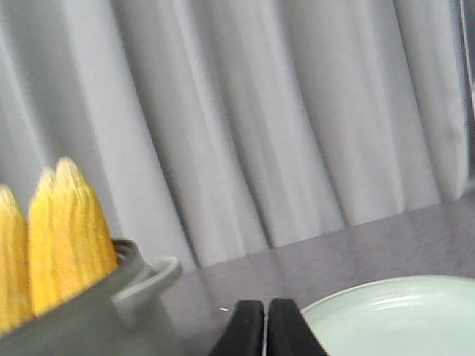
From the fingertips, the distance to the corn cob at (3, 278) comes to 392 mm.
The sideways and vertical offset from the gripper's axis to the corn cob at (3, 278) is 226 mm left and 141 mm down.
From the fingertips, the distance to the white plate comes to 300 mm.
